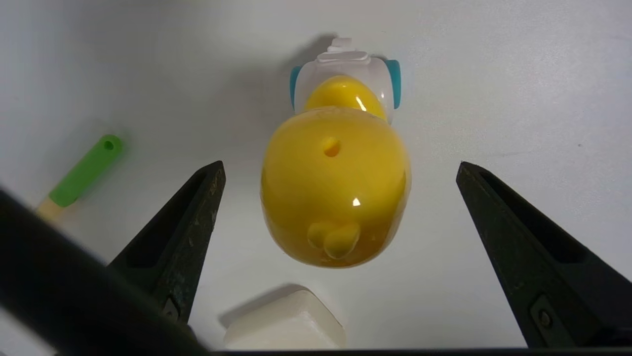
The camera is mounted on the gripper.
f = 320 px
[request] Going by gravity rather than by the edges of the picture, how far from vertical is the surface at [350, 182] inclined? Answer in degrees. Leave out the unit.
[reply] 47
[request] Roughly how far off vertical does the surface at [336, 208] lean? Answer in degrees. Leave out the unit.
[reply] 70
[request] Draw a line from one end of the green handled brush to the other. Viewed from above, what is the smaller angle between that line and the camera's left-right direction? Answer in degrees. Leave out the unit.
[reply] 38
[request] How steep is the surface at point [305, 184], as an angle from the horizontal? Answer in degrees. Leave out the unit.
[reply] 35
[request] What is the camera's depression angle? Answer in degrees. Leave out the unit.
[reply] 65
